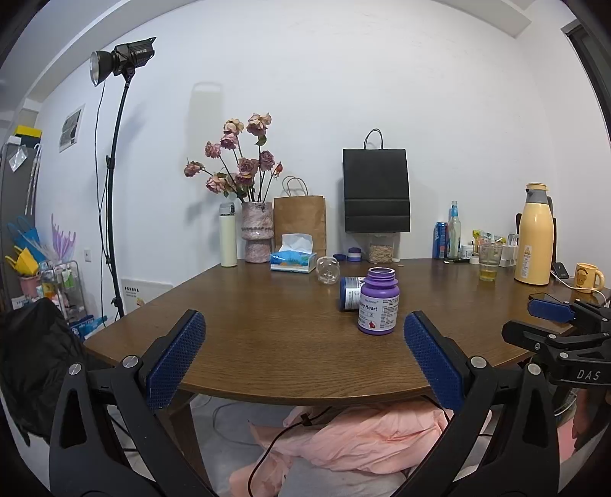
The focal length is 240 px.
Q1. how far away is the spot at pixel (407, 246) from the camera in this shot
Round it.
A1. 97 cm.

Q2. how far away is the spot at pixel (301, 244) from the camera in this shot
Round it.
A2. 80 cm.

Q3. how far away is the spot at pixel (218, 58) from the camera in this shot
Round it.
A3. 91 cm.

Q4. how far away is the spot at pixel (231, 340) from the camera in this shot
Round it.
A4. 32 cm.

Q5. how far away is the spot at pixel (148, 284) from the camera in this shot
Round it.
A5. 107 cm.

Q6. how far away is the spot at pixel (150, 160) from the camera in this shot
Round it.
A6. 99 cm.

